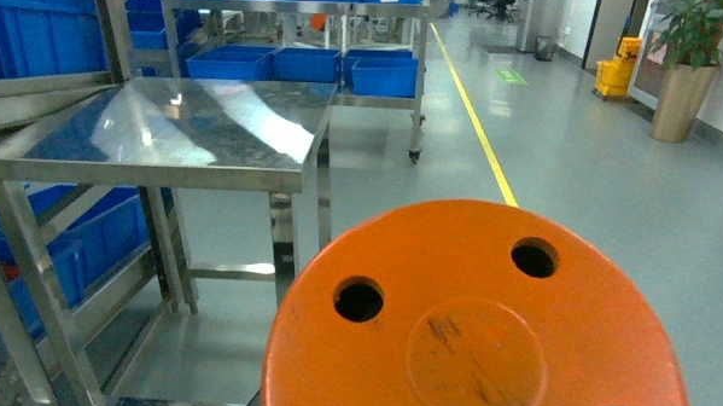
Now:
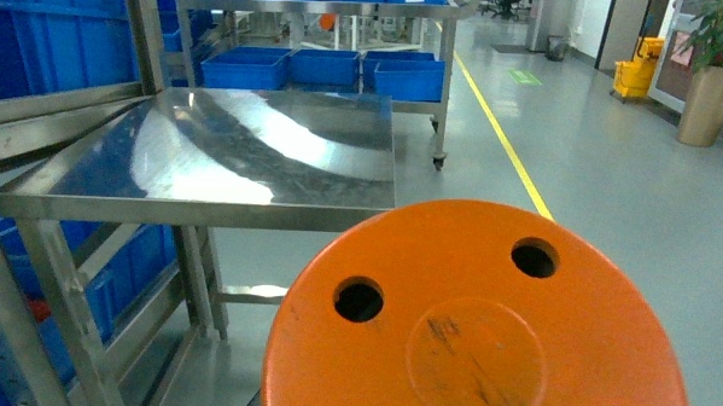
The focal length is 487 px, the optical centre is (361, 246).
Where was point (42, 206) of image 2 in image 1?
[5, 168]
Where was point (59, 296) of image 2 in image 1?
[24, 250]
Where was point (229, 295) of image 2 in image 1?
[199, 271]
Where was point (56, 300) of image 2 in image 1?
[21, 253]
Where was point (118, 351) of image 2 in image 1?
[88, 314]
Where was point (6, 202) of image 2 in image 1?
out of view
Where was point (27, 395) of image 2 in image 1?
out of view
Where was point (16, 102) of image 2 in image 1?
out of view
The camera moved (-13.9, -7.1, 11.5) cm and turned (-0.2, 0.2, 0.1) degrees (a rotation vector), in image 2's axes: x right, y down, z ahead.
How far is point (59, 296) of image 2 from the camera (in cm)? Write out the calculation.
Match in image 1: (24, 250)
Lens distortion: small
Corrected for the turn = (24, 250) rotated by (0.2, -0.2, -0.1) degrees = (21, 249)
Parallax in y = 249 − 296 = -47 px
Pixels from centre = 249 − 246 = 3 px
Depth = (focal length × move down − pixels from centre × move ahead) / parallax = (487 × (-7.1) − 3 × 11.5) / (-47) = (-3457.7 − 34.5) / (-47) = -3492.2 / (-47) = 74.3 cm
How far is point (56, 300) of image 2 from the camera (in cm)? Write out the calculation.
Match in image 1: (21, 253)
Lens distortion: small
Corrected for the turn = (21, 253) rotated by (0.2, -0.2, -0.1) degrees = (18, 252)
Parallax in y = 252 − 300 = -48 px
Pixels from centre = 252 − 246 = 6 px
Depth = (focal length × move down − pixels from centre × move ahead) / parallax = (487 × (-7.1) − 6 × 11.5) / (-48) = (-3457.7 − 69) / (-48) = -3526.7 / (-48) = 73.5 cm
